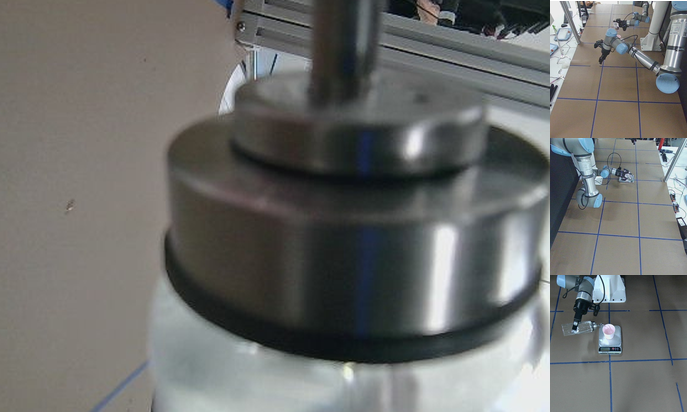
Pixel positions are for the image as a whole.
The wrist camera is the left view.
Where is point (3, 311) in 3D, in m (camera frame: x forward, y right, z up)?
(0.339, -0.163, -0.064)

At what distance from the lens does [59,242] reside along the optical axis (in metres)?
0.38

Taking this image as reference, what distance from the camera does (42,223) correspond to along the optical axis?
0.35 m

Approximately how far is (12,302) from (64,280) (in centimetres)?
6.0

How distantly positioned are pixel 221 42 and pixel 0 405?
15.23 inches

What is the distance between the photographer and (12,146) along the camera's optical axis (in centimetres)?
30.5

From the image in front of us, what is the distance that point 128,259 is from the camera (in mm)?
509

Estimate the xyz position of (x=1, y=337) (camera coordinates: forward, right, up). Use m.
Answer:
(0.346, -0.168, -0.081)

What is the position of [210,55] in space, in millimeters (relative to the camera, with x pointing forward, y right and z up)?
(570, -64, 148)

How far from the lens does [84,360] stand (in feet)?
1.58

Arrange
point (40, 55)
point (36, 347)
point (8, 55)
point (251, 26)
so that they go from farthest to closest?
point (251, 26) > point (36, 347) > point (40, 55) > point (8, 55)

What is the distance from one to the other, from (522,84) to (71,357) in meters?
0.47

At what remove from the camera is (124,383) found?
60.0cm

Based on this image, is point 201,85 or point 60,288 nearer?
point 60,288

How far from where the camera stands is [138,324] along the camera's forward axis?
591 millimetres

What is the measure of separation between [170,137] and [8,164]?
233 millimetres

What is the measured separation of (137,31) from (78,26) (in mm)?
77

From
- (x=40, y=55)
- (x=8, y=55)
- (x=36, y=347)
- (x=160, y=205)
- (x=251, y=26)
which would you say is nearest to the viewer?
(x=8, y=55)

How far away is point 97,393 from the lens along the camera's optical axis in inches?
20.87

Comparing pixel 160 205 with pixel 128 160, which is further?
pixel 160 205

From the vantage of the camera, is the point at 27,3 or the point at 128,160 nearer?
the point at 27,3

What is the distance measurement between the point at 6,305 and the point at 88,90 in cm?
14.2

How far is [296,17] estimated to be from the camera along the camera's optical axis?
0.59 metres
